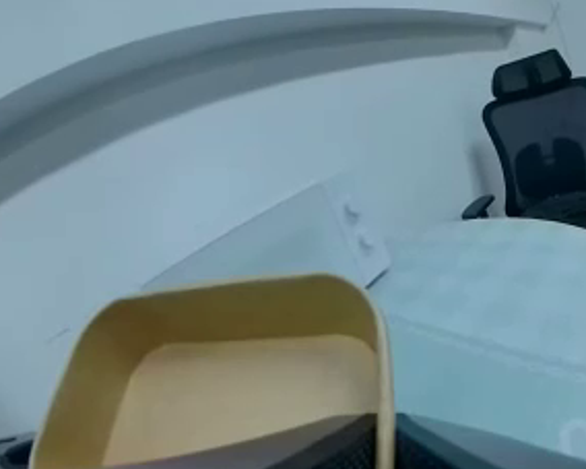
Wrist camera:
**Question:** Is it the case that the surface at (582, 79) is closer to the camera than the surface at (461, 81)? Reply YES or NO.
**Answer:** YES

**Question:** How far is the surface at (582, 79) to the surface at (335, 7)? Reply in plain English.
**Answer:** From the surface at (582, 79) to the surface at (335, 7) it is 1.010 meters.

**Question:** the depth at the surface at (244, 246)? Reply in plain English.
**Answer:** The distance from the camera to the surface at (244, 246) is 0.527 meters.

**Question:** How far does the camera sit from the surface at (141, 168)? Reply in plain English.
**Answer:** From the lens, the surface at (141, 168) is about 0.839 meters away.

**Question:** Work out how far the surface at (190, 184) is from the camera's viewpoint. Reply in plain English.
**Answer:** In camera coordinates, the surface at (190, 184) has a depth of 0.890 meters.

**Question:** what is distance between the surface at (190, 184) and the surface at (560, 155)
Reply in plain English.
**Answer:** The real-world distance between the surface at (190, 184) and the surface at (560, 155) is approximately 1.394 meters.

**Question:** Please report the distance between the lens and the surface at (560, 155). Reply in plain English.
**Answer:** The surface at (560, 155) has a depth from the camera of 0.983 meters.

